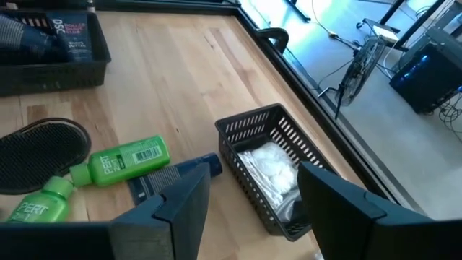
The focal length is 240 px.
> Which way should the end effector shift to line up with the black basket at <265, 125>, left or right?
right
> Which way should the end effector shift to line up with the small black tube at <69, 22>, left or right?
left
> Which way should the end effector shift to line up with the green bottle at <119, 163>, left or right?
left
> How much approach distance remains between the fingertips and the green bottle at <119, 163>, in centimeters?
12.2 centimeters
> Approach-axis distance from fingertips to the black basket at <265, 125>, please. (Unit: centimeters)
22.9 centimeters
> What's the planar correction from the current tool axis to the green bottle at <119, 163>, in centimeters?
13.3 centimeters to the left; 6.4 centimeters down
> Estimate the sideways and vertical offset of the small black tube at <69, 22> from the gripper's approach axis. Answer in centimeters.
23.5 centimeters to the left; 8.1 centimeters up
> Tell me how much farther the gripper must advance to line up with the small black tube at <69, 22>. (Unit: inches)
9.7 inches
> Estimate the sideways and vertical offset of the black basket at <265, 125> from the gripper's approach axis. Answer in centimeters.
3.2 centimeters to the right; 5.9 centimeters down
